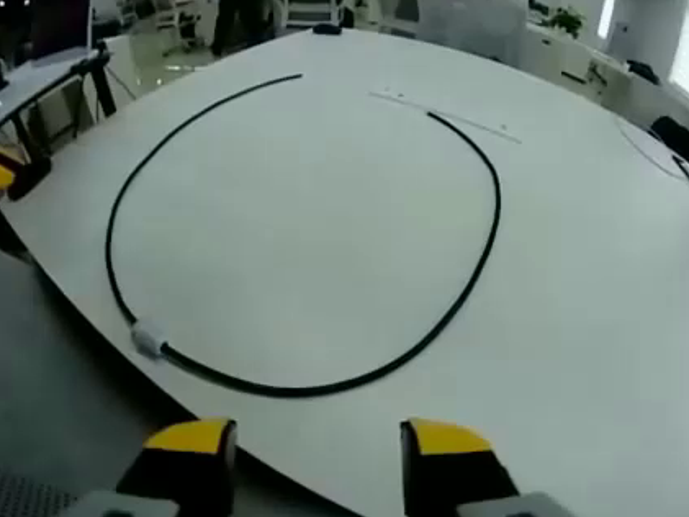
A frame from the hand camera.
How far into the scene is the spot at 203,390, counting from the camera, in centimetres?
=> 22.4 centimetres or so.
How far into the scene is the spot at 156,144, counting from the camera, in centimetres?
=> 45.8 centimetres or so.
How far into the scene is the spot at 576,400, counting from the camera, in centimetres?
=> 22.5 centimetres or so.
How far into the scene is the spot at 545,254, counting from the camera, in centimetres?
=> 33.4 centimetres or so.
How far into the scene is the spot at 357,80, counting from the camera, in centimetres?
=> 64.3 centimetres or so.
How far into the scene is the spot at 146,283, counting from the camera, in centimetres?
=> 28.5 centimetres or so.
